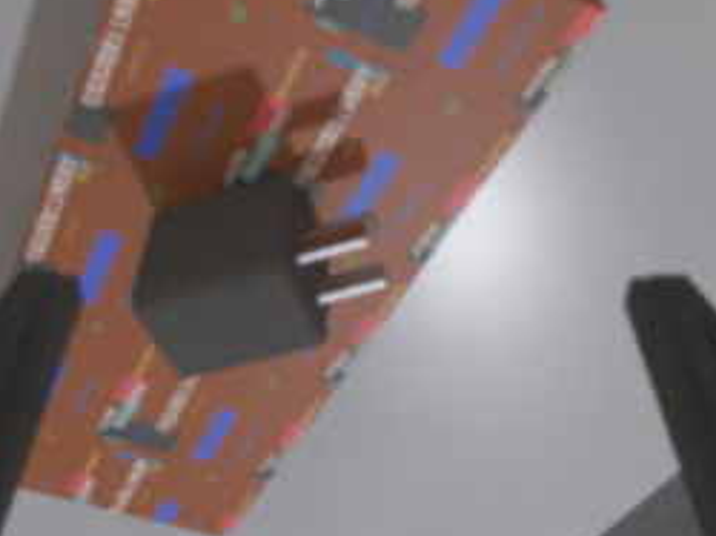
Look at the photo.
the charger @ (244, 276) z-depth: 17.8 centimeters
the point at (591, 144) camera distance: 23.3 centimeters
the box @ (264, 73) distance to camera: 18.2 centimeters
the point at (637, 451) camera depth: 32.6 centimeters
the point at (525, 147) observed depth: 23.3 centimeters
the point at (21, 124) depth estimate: 22.5 centimeters
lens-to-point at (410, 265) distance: 22.1 centimeters
